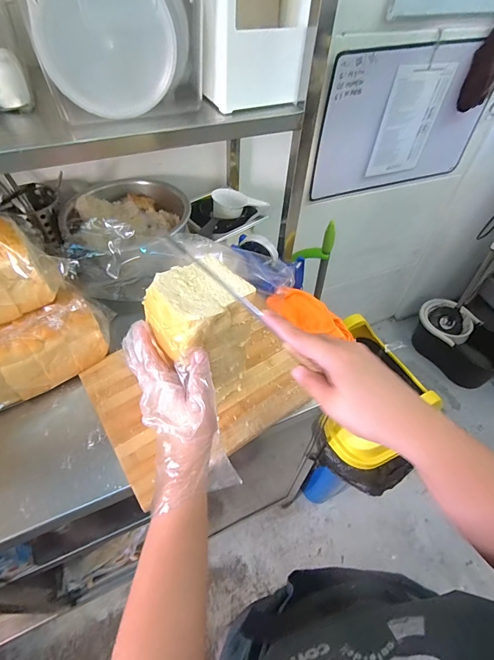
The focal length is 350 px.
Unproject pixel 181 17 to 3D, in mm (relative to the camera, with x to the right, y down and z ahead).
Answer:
(-80, -383, 429)

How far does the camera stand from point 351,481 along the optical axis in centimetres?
90.8

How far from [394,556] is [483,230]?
1.289 metres

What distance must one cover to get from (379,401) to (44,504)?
0.463m

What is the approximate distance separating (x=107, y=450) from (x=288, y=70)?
1.999 feet

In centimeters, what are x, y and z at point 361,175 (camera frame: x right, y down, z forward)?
(35.6, -47.9, 108.2)

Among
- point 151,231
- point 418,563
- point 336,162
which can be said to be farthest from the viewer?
point 418,563

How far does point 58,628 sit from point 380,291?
1690 mm

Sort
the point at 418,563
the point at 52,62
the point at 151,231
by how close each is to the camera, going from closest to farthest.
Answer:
the point at 52,62 → the point at 151,231 → the point at 418,563

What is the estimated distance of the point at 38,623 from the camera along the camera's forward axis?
0.999 m

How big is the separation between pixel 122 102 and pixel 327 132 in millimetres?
661

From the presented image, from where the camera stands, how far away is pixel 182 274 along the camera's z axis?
43.6cm

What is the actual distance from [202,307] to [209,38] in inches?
13.71

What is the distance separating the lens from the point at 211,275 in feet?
1.442

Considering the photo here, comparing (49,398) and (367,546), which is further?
(367,546)

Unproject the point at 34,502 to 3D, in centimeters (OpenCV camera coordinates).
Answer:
(-28.8, 23.4, 48.1)

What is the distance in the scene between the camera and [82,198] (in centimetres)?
70.3

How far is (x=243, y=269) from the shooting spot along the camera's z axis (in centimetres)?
66.3

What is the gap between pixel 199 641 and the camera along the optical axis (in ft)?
1.064

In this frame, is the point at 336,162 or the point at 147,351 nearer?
the point at 147,351

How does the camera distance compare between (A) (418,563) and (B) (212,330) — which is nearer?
(B) (212,330)

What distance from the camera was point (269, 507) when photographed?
50.12 inches

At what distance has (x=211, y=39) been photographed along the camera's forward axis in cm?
44.5
